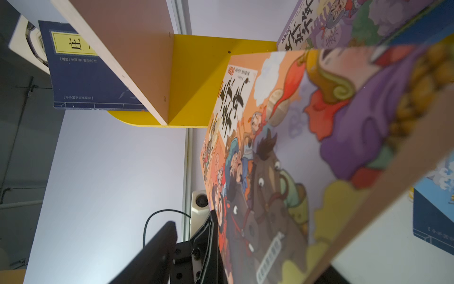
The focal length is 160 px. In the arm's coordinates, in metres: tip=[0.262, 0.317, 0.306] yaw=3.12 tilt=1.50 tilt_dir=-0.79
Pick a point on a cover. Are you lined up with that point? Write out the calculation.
Cover: pixel (316, 115)
Where the gripper would land if it went straight down: (243, 230)
Gap right in the picture: about 0.057 m
Gap up in the picture: about 0.044 m
Picture right, in the arm's axes = (cos(yaw), sin(yaw)) = (cos(3.12), sin(3.12)) = (-1.000, 0.022)
Picture up, in the arm's axes = (-sin(yaw), cos(yaw)) = (-0.022, -1.000)
Move = gap right * picture right + gap up * picture up = 0.057 * (-1.000, 0.022) + 0.044 * (-0.022, -1.000) = (-0.058, -0.043) m
Target = tip + move = (0.262, 0.317) + (-0.058, -0.043) = (0.204, 0.274) m
Length of the move = sqrt((-0.058)^2 + (-0.043)^2) = 0.072 m
Lined up (within 0.02 m)? 0.072 >= 0.02, so no
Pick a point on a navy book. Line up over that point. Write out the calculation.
Navy book: pixel (87, 87)
Where the gripper would land if it went straight down: (243, 230)
Gap right in the picture: about -0.164 m
Gap up in the picture: about 0.185 m
Picture right, in the arm's axes = (cos(yaw), sin(yaw)) = (cos(3.12), sin(3.12)) = (-1.000, 0.022)
Picture up, in the arm's axes = (-sin(yaw), cos(yaw)) = (-0.022, -1.000)
Move = gap right * picture right + gap up * picture up = -0.164 * (-1.000, 0.022) + 0.185 * (-0.022, -1.000) = (0.160, -0.189) m
Target = tip + move = (0.262, 0.317) + (0.160, -0.189) = (0.422, 0.128) m
Length of the move = sqrt(0.160^2 + (-0.189)^2) = 0.248 m
Lined up before the move (within 0.02 m)? 0.248 >= 0.02, so no
